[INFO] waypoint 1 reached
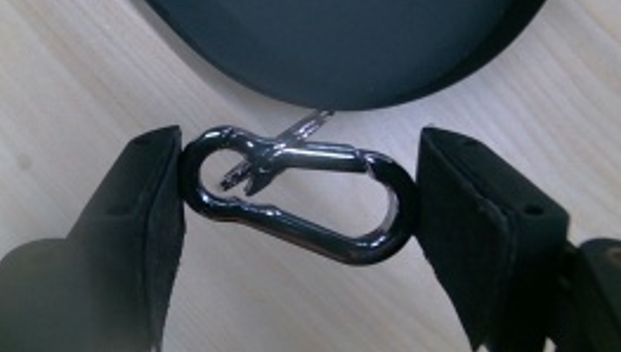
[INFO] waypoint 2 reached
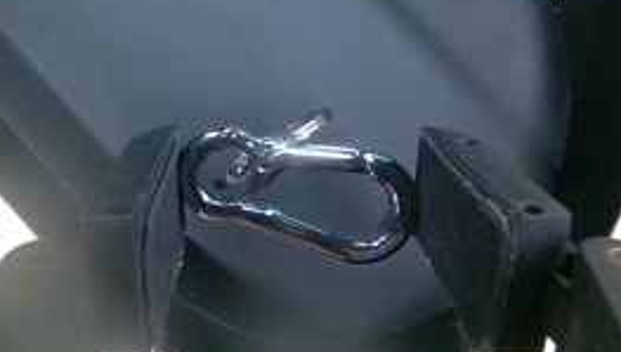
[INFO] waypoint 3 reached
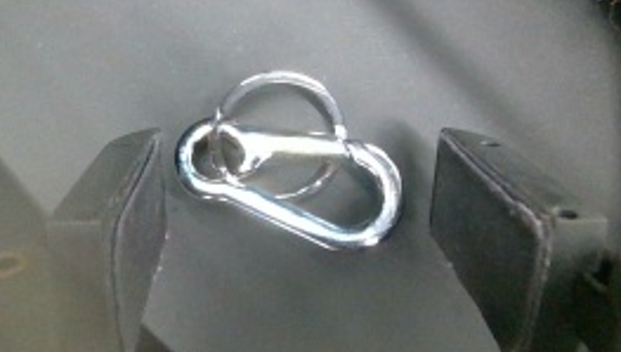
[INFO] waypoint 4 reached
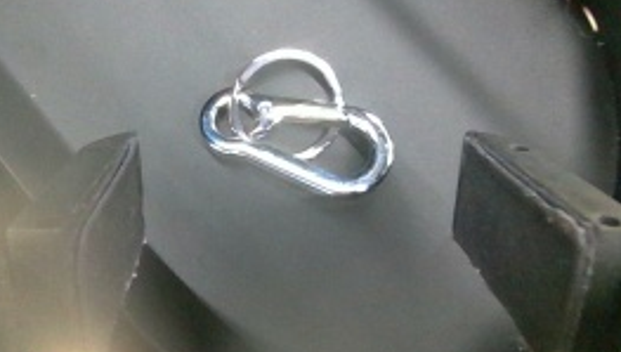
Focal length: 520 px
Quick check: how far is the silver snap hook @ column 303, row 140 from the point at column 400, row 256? About 4.1 centimeters.
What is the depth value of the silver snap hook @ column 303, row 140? About 13.9 centimeters.
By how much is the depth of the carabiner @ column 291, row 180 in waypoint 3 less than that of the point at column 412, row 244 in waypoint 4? 2.6 centimeters.
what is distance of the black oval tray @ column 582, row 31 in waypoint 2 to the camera About 14.9 centimeters.
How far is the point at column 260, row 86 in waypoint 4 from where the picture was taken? About 13.7 centimeters.
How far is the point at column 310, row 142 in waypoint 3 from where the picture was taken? About 11.7 centimeters.
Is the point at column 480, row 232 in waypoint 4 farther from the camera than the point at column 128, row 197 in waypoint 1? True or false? True.
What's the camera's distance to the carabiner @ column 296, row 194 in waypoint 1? About 20.6 centimeters.
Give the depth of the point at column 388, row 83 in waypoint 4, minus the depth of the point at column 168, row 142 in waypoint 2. 4.9 centimeters.
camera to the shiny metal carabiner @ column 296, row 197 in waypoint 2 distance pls About 15.6 centimeters.
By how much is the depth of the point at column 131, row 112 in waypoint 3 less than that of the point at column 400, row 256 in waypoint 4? 3.2 centimeters.
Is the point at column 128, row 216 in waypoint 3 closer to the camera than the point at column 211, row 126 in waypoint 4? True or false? True.
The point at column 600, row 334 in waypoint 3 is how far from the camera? About 7.0 centimeters.
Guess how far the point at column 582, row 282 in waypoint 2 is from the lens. About 7.0 centimeters.
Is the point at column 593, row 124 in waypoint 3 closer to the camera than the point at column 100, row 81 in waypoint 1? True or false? True.
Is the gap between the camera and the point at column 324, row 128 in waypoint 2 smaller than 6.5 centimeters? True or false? False.
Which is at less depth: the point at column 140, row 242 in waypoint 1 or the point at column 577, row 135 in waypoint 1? The point at column 140, row 242 in waypoint 1.
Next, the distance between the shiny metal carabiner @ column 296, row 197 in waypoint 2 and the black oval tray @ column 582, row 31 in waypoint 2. About 9.3 centimeters.
